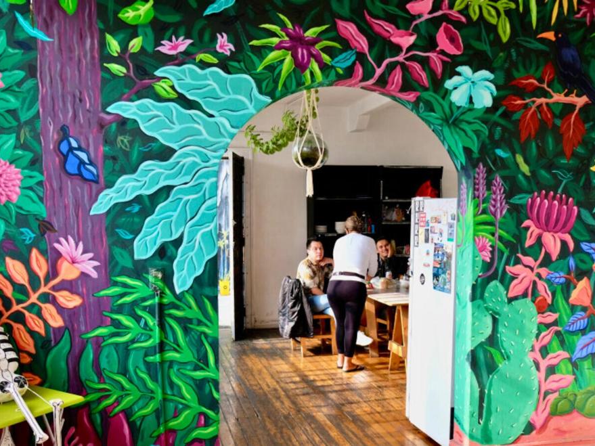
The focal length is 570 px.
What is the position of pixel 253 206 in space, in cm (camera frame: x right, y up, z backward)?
(-63, 23, -813)

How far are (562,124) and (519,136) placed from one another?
0.31 m

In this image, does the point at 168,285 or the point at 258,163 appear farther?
the point at 258,163

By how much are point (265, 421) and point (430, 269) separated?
1.80 metres

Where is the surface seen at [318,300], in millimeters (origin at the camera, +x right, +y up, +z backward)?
(249, -919, -6795)

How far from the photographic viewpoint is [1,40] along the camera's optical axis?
299 cm

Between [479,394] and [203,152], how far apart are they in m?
2.35

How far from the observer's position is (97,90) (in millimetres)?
3114

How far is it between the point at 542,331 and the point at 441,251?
84 cm

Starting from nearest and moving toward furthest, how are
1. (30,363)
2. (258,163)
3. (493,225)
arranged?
1. (30,363)
2. (493,225)
3. (258,163)

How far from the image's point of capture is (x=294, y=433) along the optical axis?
436cm

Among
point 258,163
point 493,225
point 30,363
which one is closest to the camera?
point 30,363

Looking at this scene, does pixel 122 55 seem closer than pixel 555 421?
Yes

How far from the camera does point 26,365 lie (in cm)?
310

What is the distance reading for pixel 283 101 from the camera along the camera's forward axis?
8.07 meters

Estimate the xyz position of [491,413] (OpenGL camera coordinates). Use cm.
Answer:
(126, -124, -375)

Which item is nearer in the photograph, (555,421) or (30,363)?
(30,363)

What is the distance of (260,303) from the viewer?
27.0 ft

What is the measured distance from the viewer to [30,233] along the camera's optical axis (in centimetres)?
309

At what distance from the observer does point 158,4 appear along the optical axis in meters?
3.13

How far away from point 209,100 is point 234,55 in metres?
0.29

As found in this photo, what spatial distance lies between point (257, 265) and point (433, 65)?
202 inches

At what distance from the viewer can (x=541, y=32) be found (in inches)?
144
